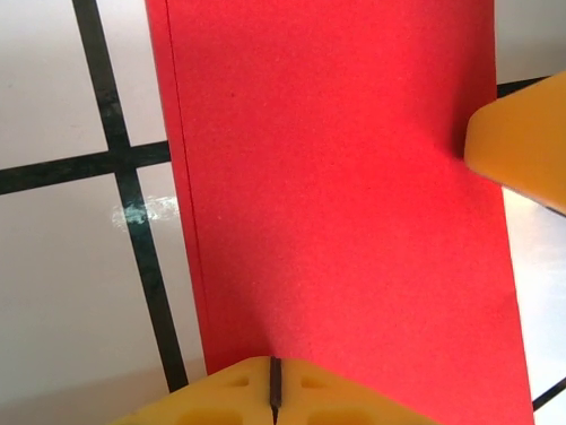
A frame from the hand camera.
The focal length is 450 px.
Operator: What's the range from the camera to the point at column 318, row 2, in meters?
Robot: ~0.099 m.
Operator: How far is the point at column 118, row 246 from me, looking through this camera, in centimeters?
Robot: ~7.9 cm.
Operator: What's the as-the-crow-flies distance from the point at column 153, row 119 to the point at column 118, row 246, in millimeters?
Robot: ~24 mm.
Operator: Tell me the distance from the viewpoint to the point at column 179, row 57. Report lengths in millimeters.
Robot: ~84 mm.
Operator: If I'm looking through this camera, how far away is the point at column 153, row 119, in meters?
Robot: ~0.082 m.
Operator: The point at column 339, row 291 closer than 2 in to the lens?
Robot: No.
